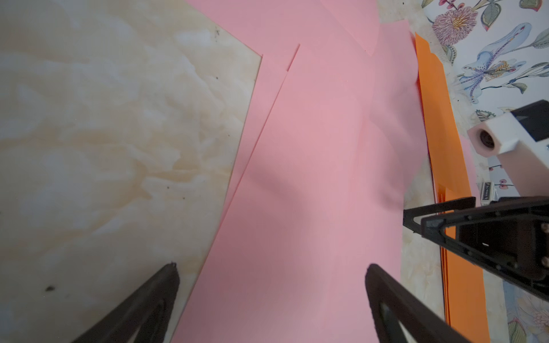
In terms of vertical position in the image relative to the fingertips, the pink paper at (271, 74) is further up.
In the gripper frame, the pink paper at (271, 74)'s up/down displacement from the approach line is 0.08 m up.
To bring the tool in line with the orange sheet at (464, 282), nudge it right.
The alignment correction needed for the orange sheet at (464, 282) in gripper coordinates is 0.33 m right and 0.22 m down.
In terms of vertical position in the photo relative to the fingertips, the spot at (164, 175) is further up.
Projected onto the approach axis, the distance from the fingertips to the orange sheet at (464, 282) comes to 0.14 m.
